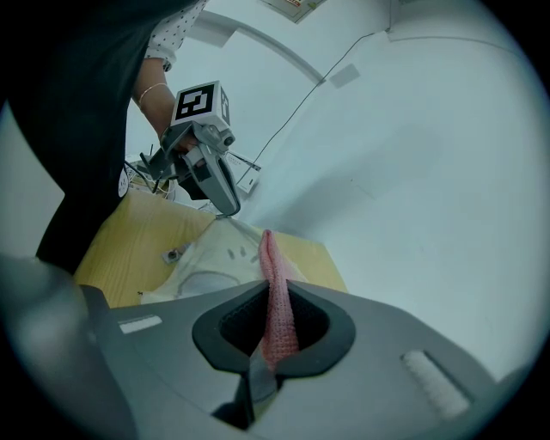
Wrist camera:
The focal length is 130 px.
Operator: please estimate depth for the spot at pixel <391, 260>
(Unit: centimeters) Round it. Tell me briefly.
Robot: The range from the camera to the spot at pixel <391, 260> is 28 cm.
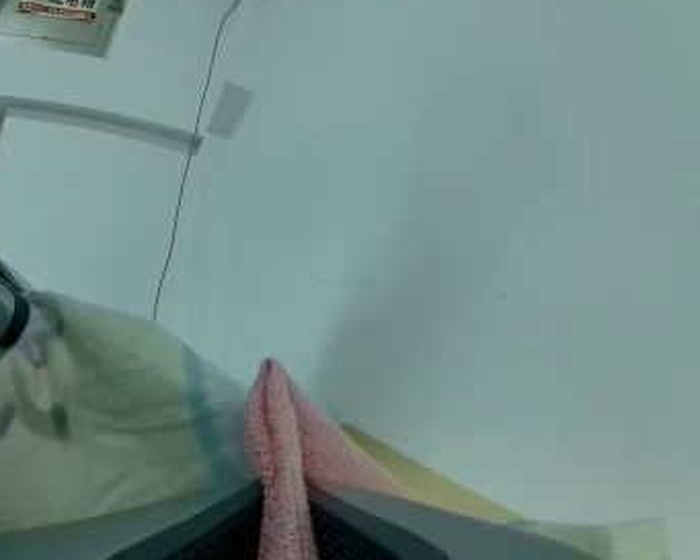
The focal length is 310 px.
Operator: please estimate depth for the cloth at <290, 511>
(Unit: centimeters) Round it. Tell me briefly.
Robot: The range from the camera to the cloth at <290, 511> is 7 cm.
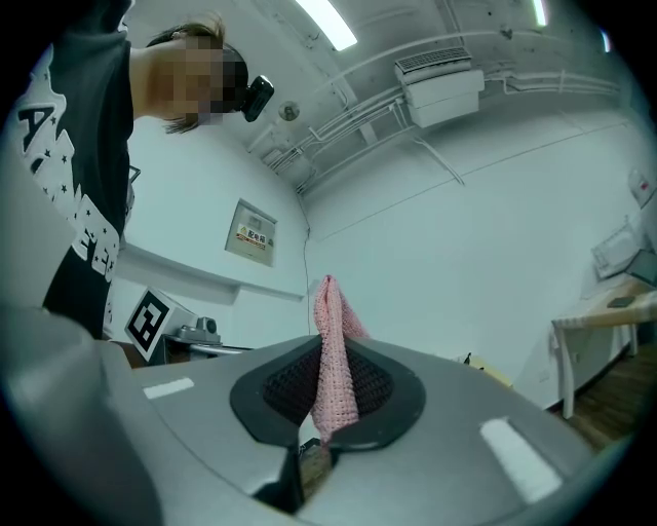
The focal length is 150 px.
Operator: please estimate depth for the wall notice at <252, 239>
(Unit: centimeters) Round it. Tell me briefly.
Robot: The range from the camera to the wall notice at <252, 239> is 129 cm.
